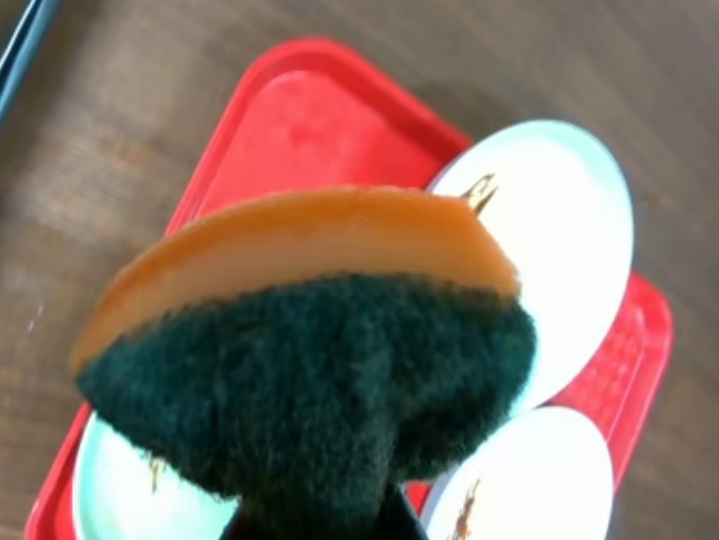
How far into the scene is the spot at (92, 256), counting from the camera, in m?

About 0.270 m.

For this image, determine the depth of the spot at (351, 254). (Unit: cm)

8.0 cm from the camera.

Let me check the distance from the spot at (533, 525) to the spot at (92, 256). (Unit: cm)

It comes to 36.3 cm.

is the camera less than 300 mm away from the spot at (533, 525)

no

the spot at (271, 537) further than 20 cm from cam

no

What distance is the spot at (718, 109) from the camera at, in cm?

Looks like 51.0 cm.

